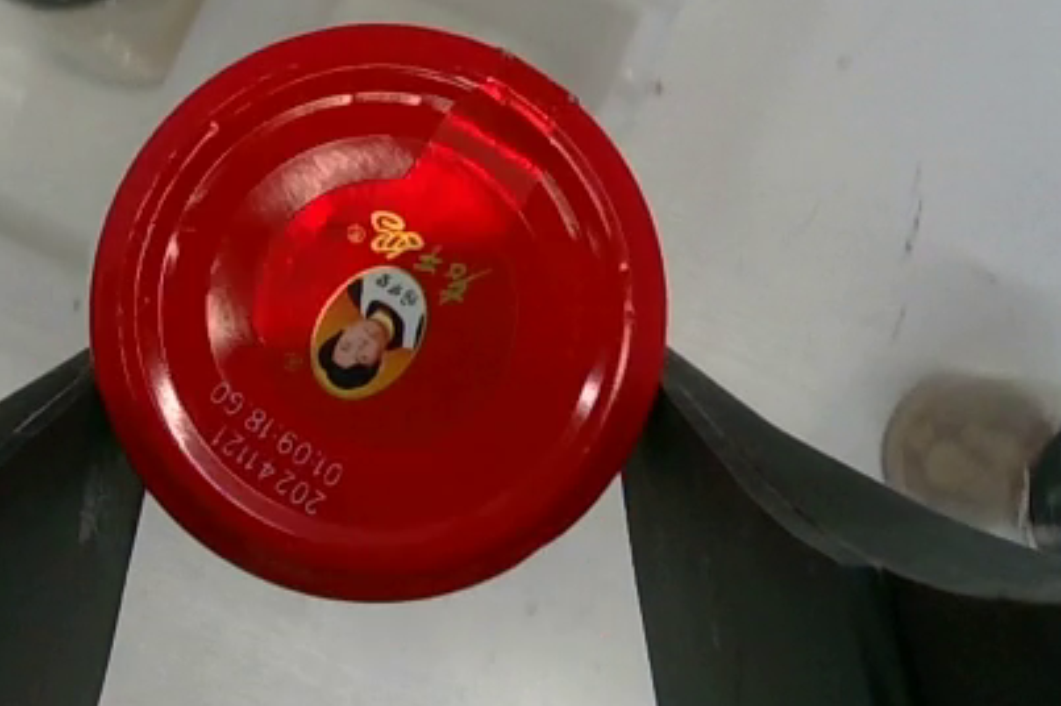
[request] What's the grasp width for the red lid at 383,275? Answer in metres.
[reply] 0.065 metres
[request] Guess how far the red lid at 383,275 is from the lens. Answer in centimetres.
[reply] Looks like 11.7 centimetres.
